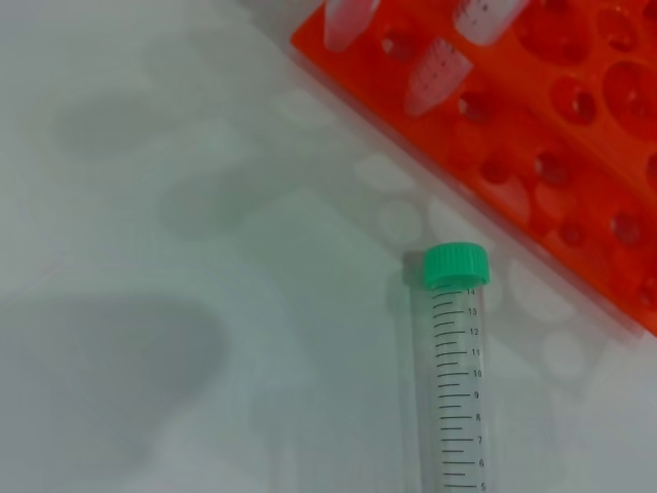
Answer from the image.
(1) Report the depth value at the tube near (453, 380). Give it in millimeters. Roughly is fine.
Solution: 189mm
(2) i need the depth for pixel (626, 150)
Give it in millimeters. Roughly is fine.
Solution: 178mm
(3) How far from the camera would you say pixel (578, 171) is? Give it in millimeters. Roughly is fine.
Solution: 224mm
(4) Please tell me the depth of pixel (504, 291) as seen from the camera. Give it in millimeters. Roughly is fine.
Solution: 212mm
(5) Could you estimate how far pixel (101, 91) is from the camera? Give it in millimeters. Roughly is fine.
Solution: 190mm
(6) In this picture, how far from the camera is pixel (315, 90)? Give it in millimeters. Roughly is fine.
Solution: 214mm
